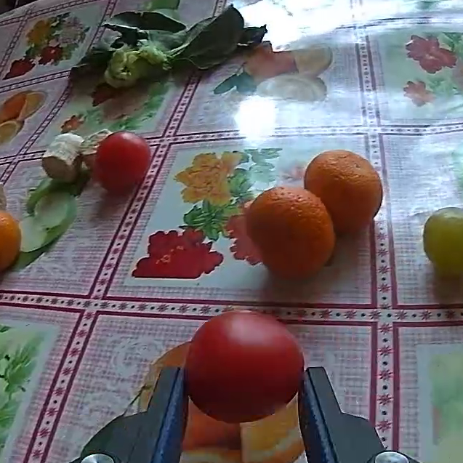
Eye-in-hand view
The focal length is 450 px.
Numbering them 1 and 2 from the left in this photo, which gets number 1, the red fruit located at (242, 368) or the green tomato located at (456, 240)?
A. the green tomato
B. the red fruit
B
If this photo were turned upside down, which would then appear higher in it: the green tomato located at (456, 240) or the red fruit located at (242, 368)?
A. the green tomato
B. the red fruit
B
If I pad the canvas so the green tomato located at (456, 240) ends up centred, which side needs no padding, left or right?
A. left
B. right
A
